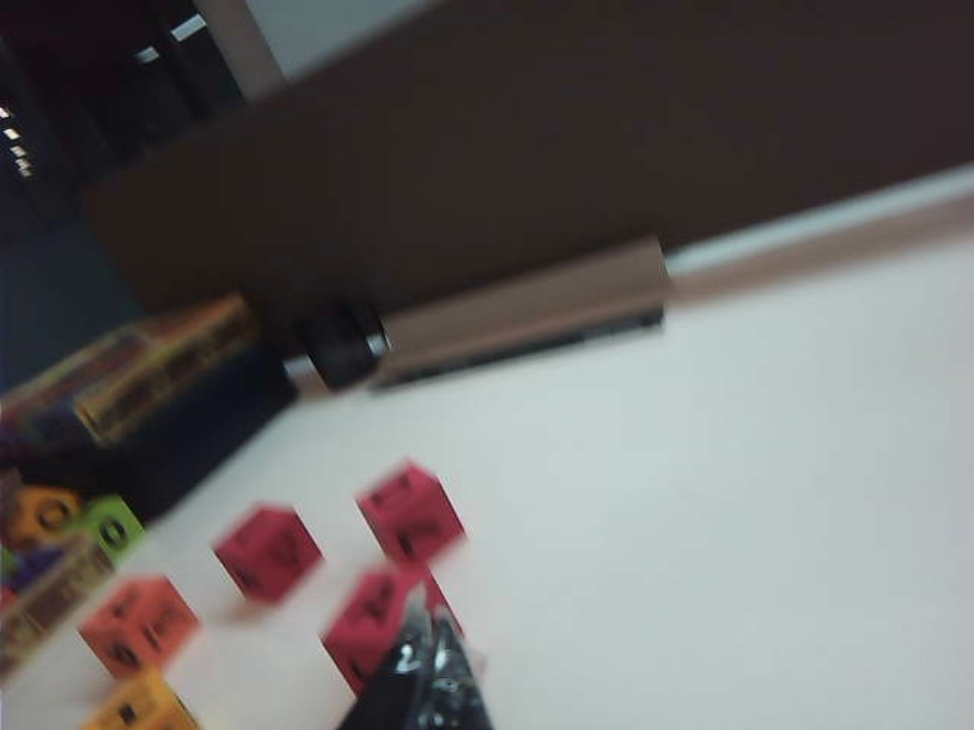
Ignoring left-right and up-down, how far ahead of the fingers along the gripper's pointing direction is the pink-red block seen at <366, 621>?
0.191 m.

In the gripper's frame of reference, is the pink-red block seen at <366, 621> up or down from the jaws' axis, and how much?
Down 0.244 m.

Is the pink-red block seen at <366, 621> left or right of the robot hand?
Left.

